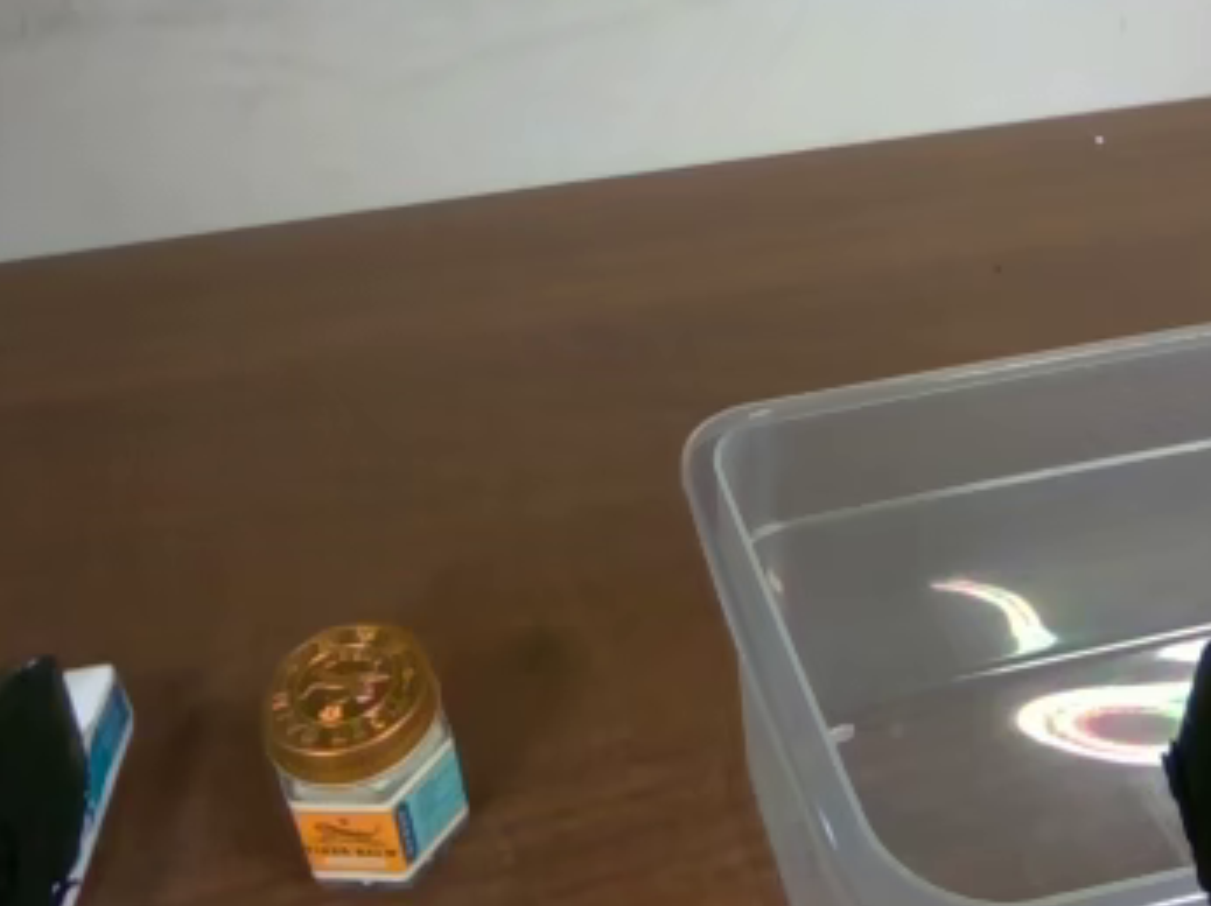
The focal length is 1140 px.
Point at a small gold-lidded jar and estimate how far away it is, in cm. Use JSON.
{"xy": [362, 746], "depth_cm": 24.6}
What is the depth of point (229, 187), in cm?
59.7
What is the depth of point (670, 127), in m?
0.627
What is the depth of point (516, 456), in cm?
41.5
